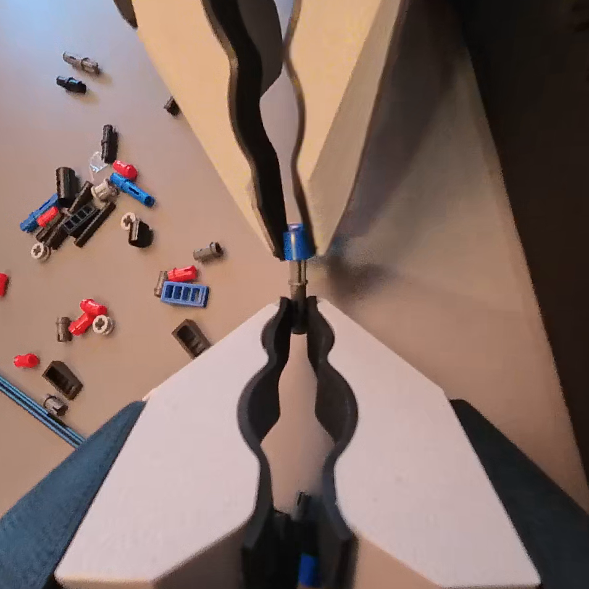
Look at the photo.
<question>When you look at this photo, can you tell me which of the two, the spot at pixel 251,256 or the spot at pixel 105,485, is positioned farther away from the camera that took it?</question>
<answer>the spot at pixel 251,256</answer>
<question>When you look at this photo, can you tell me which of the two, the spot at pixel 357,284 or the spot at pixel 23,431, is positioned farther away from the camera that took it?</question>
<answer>the spot at pixel 23,431</answer>
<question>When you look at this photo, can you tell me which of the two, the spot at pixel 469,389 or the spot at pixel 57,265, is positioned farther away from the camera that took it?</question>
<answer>the spot at pixel 57,265</answer>
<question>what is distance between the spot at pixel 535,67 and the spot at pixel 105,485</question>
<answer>14.8 centimetres</answer>
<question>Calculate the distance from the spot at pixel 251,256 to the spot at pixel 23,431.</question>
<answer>11.9 centimetres</answer>
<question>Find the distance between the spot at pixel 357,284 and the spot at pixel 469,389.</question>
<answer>4.8 centimetres</answer>
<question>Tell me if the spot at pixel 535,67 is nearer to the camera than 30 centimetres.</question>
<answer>yes</answer>
